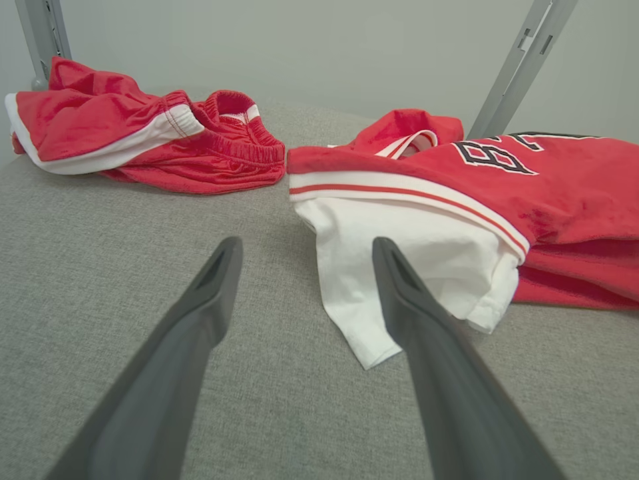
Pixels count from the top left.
Of the spot at (257,87) and the spot at (365,277), the one sitting further away is the spot at (257,87).
The camera sees the spot at (300,39) at a depth of 66.3 cm.
The distance separating the spot at (537,381) and the spot at (365,277) is roughly 11.9 cm.
In camera coordinates, the spot at (537,381) has a depth of 20.0 cm.
